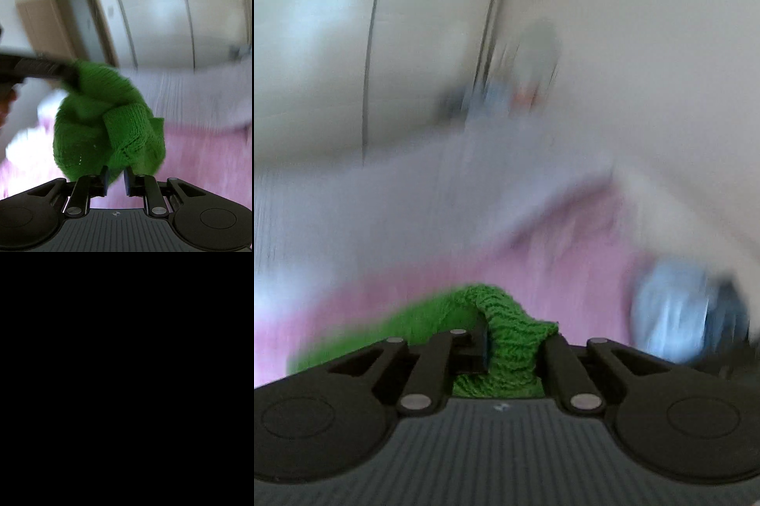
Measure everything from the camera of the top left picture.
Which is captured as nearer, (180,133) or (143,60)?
(180,133)

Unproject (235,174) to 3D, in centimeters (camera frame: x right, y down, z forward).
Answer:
(46.7, 19.2, 45.6)

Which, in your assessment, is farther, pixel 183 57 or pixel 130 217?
pixel 183 57

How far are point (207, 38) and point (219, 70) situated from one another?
109.6 cm

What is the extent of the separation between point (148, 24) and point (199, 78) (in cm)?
134.8

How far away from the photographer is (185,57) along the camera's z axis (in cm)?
177.8

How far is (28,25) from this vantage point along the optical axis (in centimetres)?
100.1

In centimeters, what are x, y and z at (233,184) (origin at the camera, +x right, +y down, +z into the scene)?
(44.1, 22.7, 42.6)

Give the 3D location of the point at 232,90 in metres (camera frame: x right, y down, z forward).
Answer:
(0.595, -0.208, 0.627)

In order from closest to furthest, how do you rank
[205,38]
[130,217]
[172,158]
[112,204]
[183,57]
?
[130,217], [112,204], [172,158], [205,38], [183,57]

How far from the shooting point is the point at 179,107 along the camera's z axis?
0.70 metres

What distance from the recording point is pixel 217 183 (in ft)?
1.51

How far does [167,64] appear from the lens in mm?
1962

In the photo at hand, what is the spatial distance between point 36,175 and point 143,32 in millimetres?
2088

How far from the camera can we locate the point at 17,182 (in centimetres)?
69.4

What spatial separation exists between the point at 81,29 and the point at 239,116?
81.06 inches

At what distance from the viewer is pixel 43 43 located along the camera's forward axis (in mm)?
1246

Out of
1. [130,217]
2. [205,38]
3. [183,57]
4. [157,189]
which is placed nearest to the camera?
[130,217]

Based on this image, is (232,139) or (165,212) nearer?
(165,212)

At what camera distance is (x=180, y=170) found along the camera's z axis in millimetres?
560

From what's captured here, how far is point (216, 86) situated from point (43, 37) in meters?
1.72

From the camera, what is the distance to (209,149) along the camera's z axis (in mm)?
582

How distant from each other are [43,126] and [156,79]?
3.153ft
